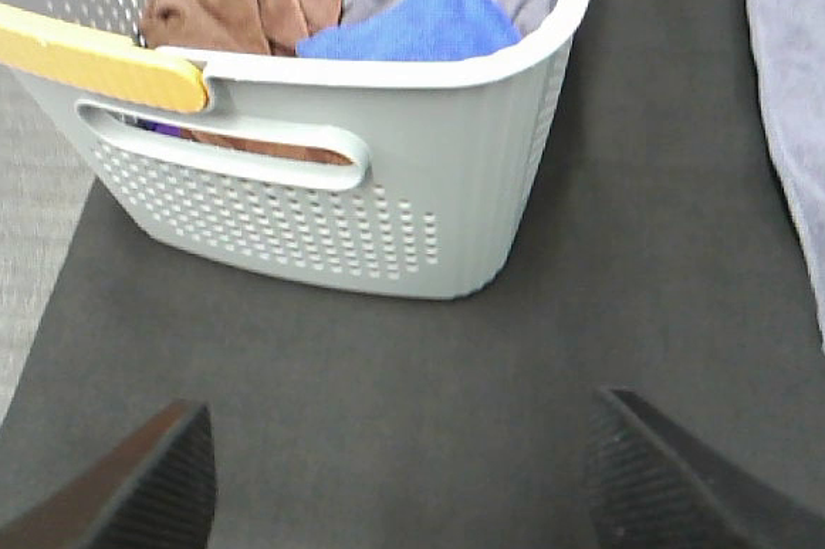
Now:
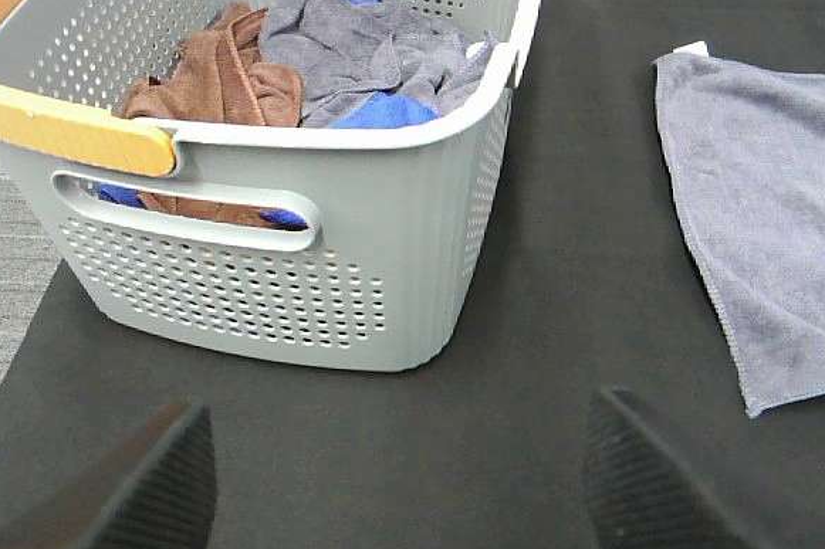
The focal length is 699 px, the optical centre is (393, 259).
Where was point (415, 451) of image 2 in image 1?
[466, 381]
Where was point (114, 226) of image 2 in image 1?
[146, 156]
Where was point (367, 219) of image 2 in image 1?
[421, 157]
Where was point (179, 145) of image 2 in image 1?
[211, 81]
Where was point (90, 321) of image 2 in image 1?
[132, 239]
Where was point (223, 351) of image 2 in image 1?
[269, 274]
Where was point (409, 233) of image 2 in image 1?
[468, 170]
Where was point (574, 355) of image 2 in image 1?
[638, 281]
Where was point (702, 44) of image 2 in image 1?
out of view
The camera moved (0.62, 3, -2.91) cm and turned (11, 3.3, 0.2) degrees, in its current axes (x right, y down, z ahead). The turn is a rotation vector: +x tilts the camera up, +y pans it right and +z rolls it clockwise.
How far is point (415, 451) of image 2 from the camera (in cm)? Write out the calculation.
Same point in image 1: (466, 381)
Lens distortion: small
With the camera's turn undone = (466, 381) rotated by (-11, -3.3, -0.2) degrees = (429, 525)
Disparity in y = 525 - 451 = 74 px
Pixels from centre = 525 - 259 = 266 px
Depth = (focal length * move down - pixels from centre * move ahead) / disparity = (699 * 3 - 266 * (-2.91)) / 74 = (2097 - (-774.06)) / 74 = 2871.06 / 74 = 38.8 cm
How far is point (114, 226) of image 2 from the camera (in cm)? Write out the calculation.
Same point in image 1: (146, 156)
Lens distortion: small
With the camera's turn undone = (146, 156) rotated by (-11, -3.3, -0.2) degrees = (102, 291)
Disparity in y = 291 - 226 = 65 px
Pixels from centre = 291 - 259 = 32 px
Depth = (focal length * move down - pixels from centre * move ahead) / disparity = (699 * 3 - 32 * (-2.91)) / 65 = (2097 - (-93.12)) / 65 = 2190.12 / 65 = 33.7 cm
